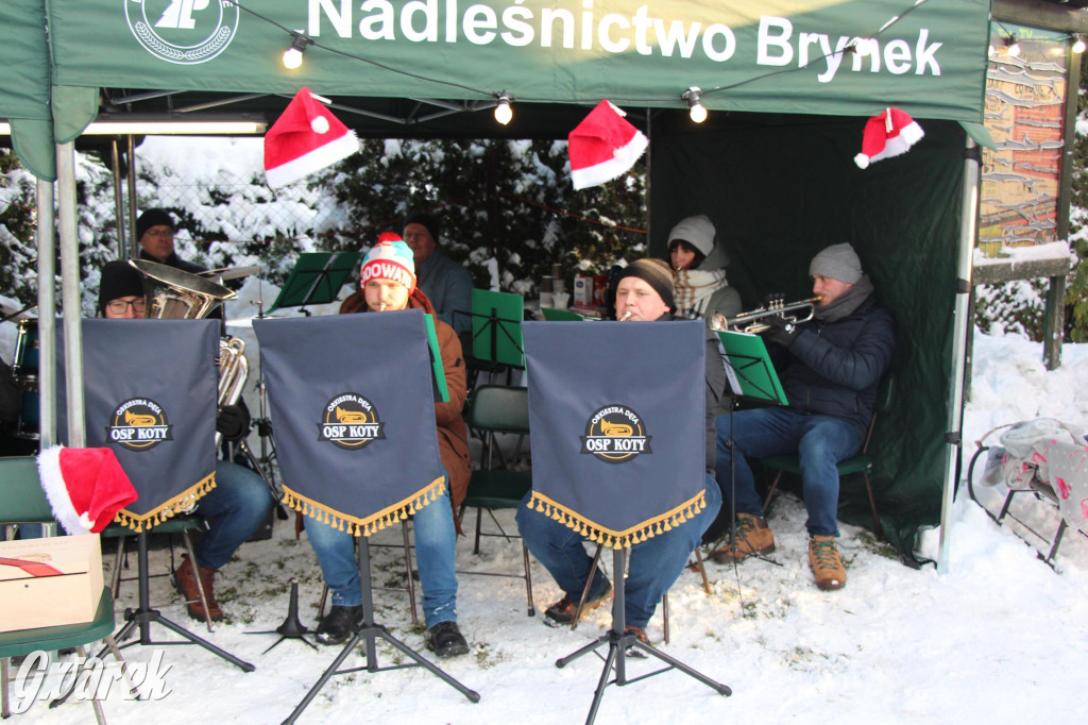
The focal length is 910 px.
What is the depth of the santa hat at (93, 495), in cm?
288.5
